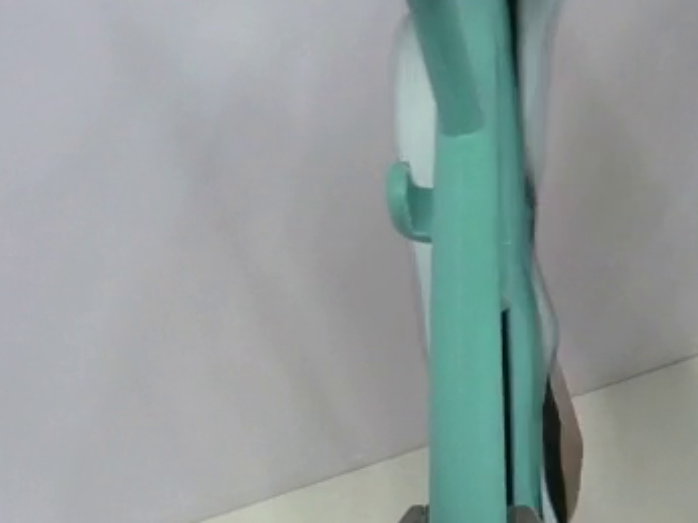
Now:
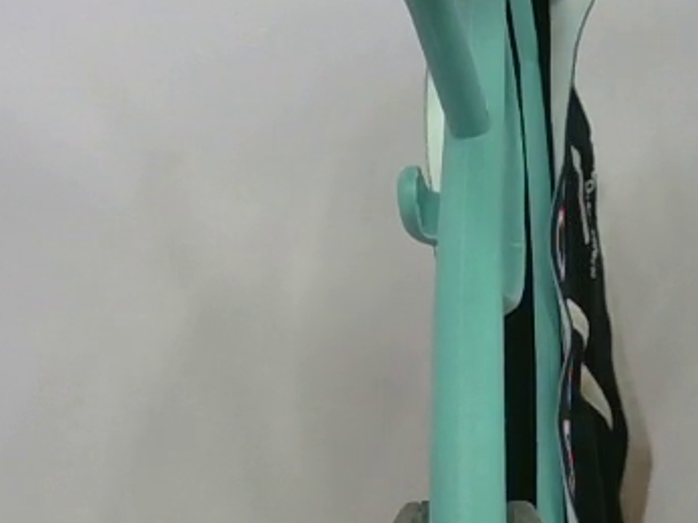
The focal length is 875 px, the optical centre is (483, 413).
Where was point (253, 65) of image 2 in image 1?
out of view
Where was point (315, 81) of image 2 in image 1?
out of view
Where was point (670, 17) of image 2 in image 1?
out of view
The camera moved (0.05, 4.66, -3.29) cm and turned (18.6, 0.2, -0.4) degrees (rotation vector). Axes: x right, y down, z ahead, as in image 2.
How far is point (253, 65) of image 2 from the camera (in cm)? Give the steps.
In image 1: out of view, so can't triangulate
Depth by eye: about 39.4 cm
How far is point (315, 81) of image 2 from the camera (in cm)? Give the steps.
In image 1: out of view, so can't triangulate
Depth by eye: about 40.5 cm
